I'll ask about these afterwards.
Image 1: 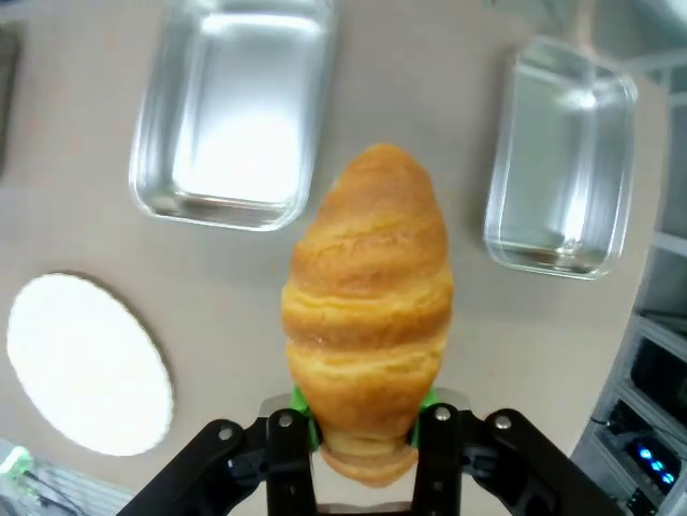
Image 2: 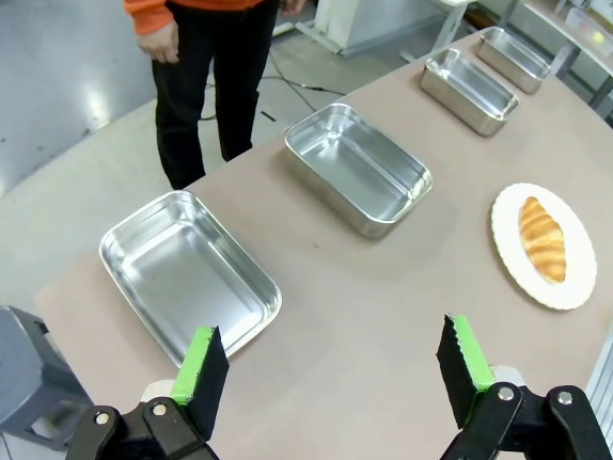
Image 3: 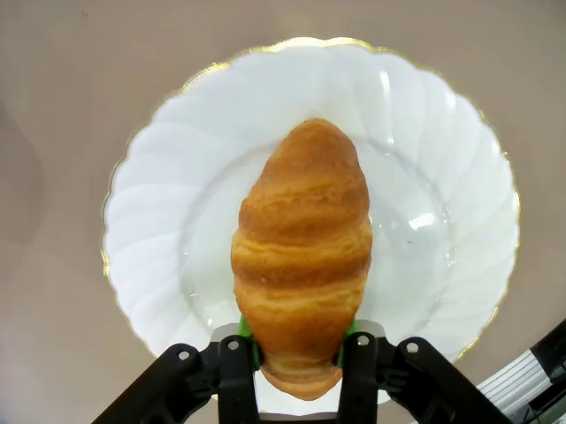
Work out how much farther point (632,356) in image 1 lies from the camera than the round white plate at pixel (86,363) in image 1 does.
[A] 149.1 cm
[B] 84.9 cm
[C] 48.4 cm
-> [B] 84.9 cm
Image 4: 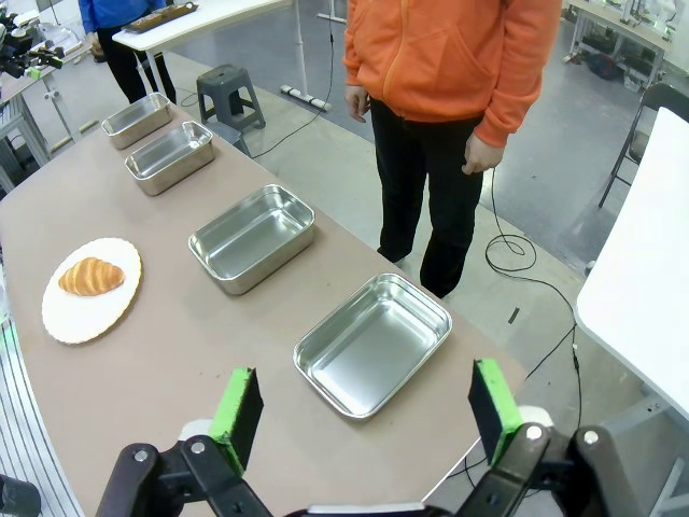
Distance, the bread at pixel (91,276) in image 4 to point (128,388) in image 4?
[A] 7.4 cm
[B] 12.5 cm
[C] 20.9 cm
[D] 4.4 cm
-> [C] 20.9 cm
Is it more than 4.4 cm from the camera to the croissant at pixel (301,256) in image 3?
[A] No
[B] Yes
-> [B] Yes
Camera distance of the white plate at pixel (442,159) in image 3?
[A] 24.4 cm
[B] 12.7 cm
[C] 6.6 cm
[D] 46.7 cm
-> [B] 12.7 cm
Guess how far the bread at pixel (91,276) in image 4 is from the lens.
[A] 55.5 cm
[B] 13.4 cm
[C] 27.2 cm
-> [A] 55.5 cm
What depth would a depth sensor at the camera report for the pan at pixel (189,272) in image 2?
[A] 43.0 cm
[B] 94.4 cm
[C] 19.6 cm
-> [A] 43.0 cm
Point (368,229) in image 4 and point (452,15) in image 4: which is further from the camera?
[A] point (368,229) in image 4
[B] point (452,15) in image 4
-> [A] point (368,229) in image 4
